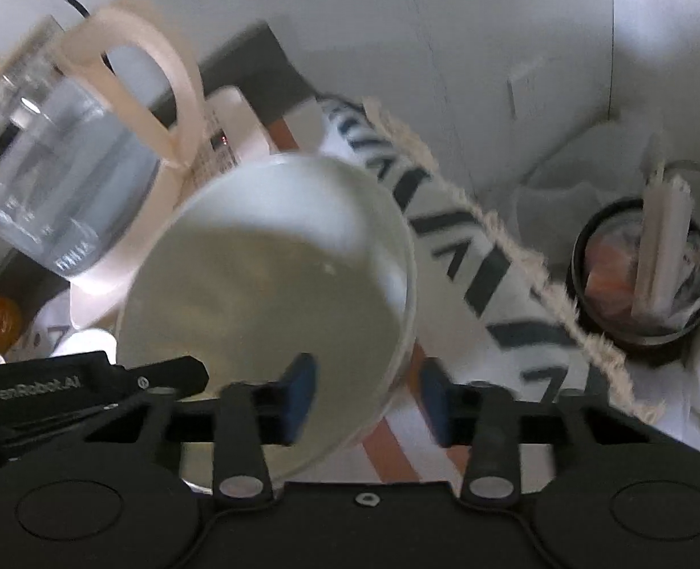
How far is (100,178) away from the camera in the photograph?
231 millimetres

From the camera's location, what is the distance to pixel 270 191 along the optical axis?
207mm

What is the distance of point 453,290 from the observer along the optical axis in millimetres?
208

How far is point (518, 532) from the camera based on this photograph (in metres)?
0.047

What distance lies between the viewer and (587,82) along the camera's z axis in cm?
63.3

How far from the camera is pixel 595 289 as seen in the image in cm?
52.6

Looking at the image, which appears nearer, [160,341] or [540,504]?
[540,504]

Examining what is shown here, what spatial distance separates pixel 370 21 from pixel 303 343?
0.369 meters

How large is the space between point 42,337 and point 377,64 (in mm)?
473

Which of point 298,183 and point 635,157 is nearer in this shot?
point 298,183

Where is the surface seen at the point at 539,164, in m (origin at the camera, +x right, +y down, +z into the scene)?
(0.355, -0.223, 0.719)

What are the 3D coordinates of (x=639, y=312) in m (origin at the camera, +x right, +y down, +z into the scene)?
(0.372, 0.041, 0.456)

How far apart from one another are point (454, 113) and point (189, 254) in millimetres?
475

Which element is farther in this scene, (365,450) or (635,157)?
(635,157)

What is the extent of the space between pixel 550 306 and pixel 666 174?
0.637 meters

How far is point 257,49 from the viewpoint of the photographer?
14.29 inches

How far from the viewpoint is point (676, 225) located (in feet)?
1.472
